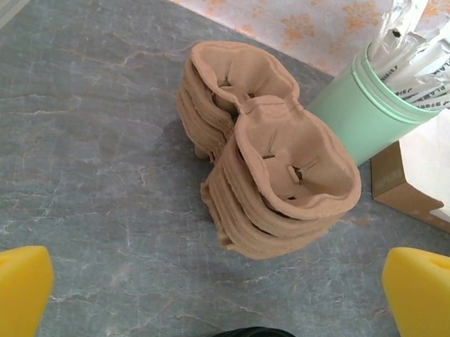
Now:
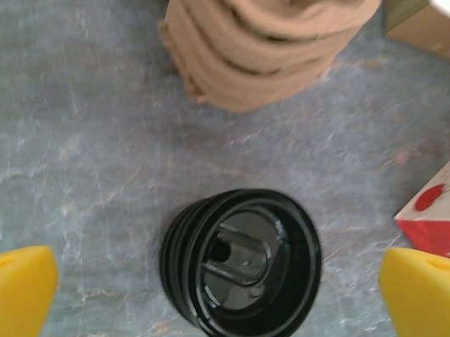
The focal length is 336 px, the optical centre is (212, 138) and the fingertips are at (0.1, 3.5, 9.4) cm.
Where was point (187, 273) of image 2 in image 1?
out of view
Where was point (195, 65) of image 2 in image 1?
[228, 223]
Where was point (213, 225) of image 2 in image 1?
out of view
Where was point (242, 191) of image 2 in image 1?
[259, 329]
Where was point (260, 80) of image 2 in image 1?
[277, 241]
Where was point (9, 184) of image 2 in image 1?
[70, 303]
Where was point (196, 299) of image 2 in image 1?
out of view
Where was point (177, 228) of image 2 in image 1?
out of view
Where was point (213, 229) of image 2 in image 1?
out of view
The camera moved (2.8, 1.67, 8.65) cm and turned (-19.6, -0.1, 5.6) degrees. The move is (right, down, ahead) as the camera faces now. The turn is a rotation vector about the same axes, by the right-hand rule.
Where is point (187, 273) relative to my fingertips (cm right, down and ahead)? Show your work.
Match in image 1: out of view, so can't triangulate
Estimated depth ~ 18.5 cm
Right of the camera = (x - centre x) * depth / focal length = (187 - 212) * 18.5 / 336 = -1.4 cm
Down from the camera = (y - centre y) * depth / focal length = (273 - 138) * 18.5 / 336 = 7.4 cm
Offset = (right, down, depth) - fingertips = (-1.4, 7.4, 18.5) - (0.1, 3.5, 9.4) = (-1.5, 3.9, 9.1) cm
Would the fingertips close on that exact spot? no
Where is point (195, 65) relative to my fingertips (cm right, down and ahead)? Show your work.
Match in image 1: (228, 223)
Lens distortion: small
Without the rotation = (228, 223) rotated by (19.6, 0.1, -5.6) degrees = (231, 104)
Disparity in y = 104 - 65 = 39 px
Pixels from centre = 104 - 138 = -34 px
Depth = (focal length * move down - pixels from centre * move ahead) / disparity = (336 * 1.67 - (-34) * 8.65) / 39 = (561.12 - (-294.1)) / 39 = 855.22 / 39 = 21.9 cm
Right of the camera = (x - centre x) * depth / focal length = (195 - 212) * 21.9 / 336 = -1.1 cm
Down from the camera = (y - centre y) * depth / focal length = (65 - 138) * 21.9 / 336 = -4.8 cm
Offset = (right, down, depth) - fingertips = (-1.1, -4.8, 21.9) - (0.1, 3.5, 9.4) = (-1.2, -8.3, 12.5) cm
Would the fingertips close on that exact spot? no
